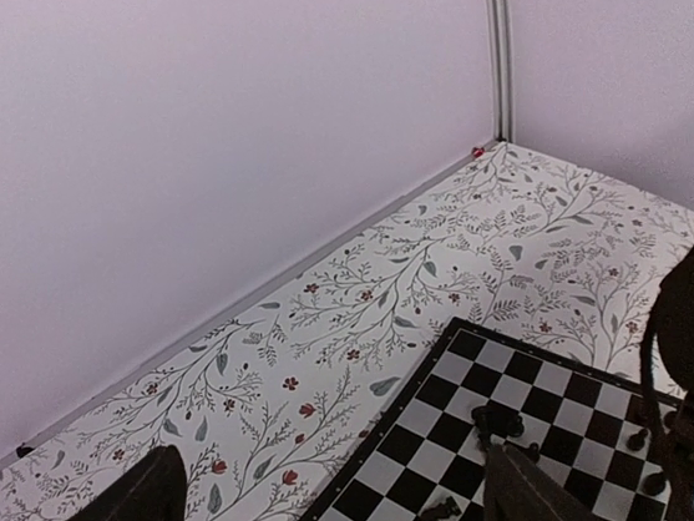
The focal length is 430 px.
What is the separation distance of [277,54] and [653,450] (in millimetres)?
569

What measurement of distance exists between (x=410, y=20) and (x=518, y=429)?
1.833ft

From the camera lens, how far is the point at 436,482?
12.29 inches

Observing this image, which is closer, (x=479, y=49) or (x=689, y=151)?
(x=689, y=151)

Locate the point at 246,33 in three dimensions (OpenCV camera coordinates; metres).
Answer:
(-0.113, -0.258, 0.426)

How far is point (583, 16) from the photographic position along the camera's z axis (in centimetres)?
55.4

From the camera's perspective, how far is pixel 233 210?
1.678ft

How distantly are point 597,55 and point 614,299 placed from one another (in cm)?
42.9

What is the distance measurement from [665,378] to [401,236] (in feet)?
1.280

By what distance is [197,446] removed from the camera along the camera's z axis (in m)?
0.389

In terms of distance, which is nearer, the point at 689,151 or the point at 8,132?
the point at 8,132

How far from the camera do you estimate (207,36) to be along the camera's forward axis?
0.400m

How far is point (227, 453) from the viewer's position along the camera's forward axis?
380mm

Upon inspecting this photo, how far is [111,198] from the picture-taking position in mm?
405

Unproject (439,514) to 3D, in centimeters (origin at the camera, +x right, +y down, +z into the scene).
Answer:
(7.2, 19.4, 28.2)

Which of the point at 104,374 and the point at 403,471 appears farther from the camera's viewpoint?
the point at 104,374

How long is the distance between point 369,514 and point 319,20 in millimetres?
536

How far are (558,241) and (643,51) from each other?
0.355m

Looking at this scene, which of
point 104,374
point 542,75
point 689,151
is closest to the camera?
point 104,374

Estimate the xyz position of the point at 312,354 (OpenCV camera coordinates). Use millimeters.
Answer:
(-38, 104, 463)

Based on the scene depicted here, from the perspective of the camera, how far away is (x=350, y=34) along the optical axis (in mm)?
512

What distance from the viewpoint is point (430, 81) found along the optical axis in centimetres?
64.2

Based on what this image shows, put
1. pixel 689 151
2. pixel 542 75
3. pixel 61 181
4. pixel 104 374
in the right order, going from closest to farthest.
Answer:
pixel 61 181 → pixel 104 374 → pixel 689 151 → pixel 542 75
